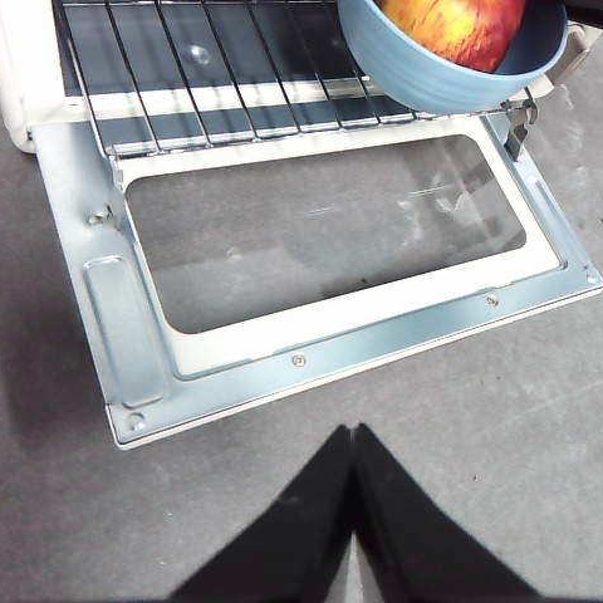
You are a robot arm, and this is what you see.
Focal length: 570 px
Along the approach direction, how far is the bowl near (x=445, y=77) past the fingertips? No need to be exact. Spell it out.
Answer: Seven inches.
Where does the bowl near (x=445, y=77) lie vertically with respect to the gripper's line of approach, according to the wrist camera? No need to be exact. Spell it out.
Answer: Three inches up.
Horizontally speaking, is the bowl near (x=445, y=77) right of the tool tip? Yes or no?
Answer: Yes.
